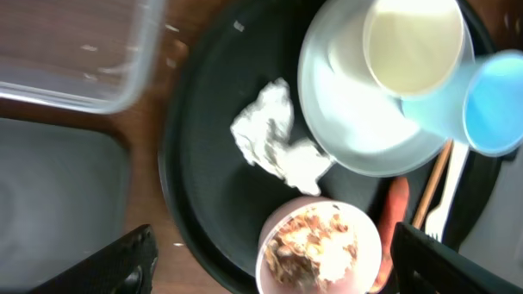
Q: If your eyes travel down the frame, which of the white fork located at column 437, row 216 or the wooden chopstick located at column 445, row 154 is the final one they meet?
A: the white fork
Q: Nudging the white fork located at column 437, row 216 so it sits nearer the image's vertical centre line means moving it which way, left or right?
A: left
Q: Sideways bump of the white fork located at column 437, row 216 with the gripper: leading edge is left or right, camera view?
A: right
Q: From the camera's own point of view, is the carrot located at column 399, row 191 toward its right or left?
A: right
